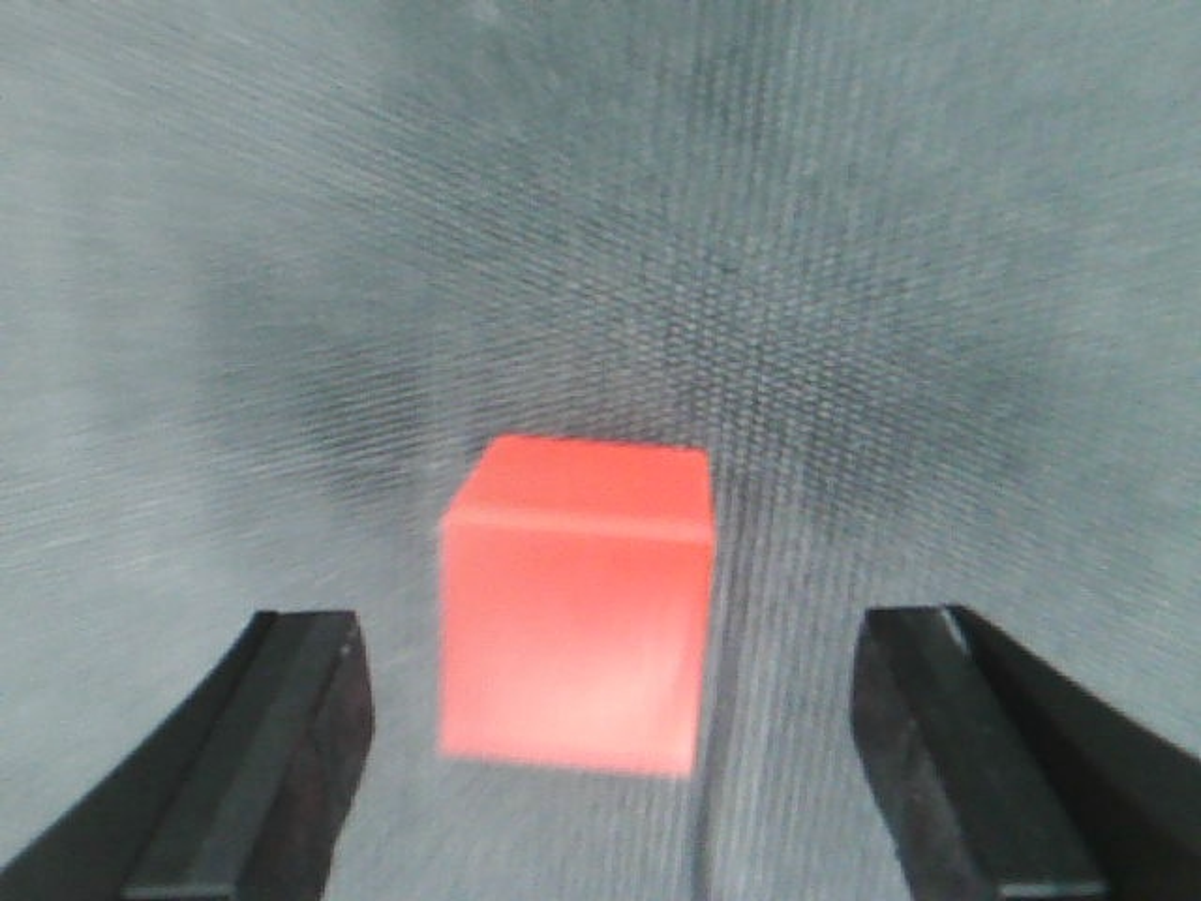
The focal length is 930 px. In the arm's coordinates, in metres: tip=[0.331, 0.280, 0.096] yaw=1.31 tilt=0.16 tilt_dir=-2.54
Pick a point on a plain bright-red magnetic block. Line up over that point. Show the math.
Plain bright-red magnetic block: pixel (577, 543)
Where the gripper would land: (600, 651)
Gap right in the picture ≈ -0.003 m
Gap up in the picture ≈ 0.017 m
Picture right, in the arm's axes = (cos(yaw), sin(yaw)) = (cos(1.31), sin(1.31)) = (0.258, 0.966)
Picture up, in the arm's axes = (-sin(yaw), cos(yaw)) = (-0.966, 0.258)
Move = gap right * picture right + gap up * picture up = -0.003 * (0.258, 0.966) + 0.017 * (-0.966, 0.258) = (-0.017, 0.001) m
New position = tip + move = (0.331, 0.280) + (-0.017, 0.001) = (0.314, 0.281) m
Distance to move = sqrt((-0.017)^2 + 0.001^2) = 0.017 m
Lined up already (within 0.02 m)? 0.017 < 0.02, so yes
